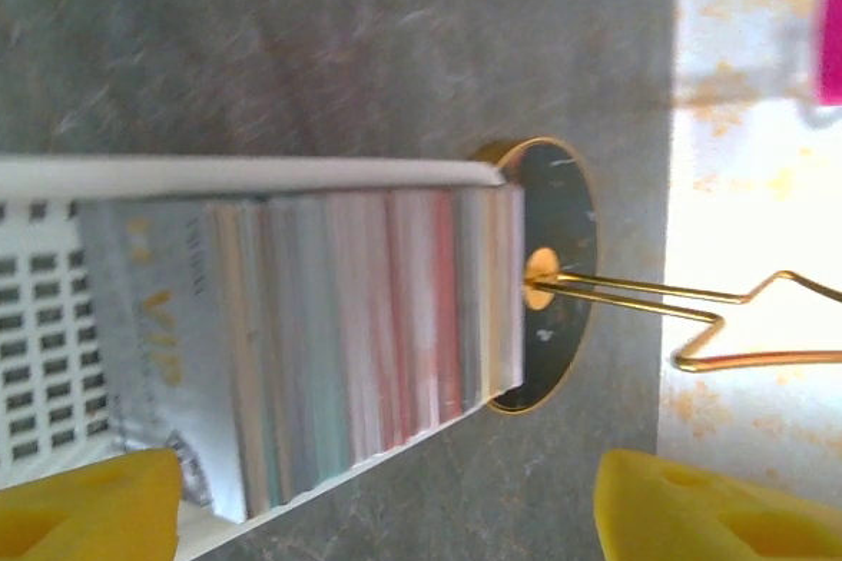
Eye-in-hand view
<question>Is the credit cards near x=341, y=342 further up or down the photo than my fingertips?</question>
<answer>In the photo, the credit cards near x=341, y=342 appears further up.</answer>
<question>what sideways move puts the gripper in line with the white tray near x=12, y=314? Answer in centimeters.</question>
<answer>I need to move sideways to line up with the white tray near x=12, y=314, and the move is 10.2 cm to the left.</answer>
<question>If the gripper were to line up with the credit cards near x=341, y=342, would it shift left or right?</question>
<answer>In this image, the credit cards near x=341, y=342 sits on the gripper's left.</answer>
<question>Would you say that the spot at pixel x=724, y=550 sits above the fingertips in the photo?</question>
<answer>No.</answer>
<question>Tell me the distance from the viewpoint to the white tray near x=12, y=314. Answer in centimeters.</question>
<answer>From the viewpoint of this photo, the white tray near x=12, y=314 is 14.9 cm away.</answer>
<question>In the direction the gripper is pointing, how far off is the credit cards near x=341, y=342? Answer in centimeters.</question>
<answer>Counting only the direction the gripper points, the credit cards near x=341, y=342 is ahead of the jaw tips by 6.8 cm.</answer>
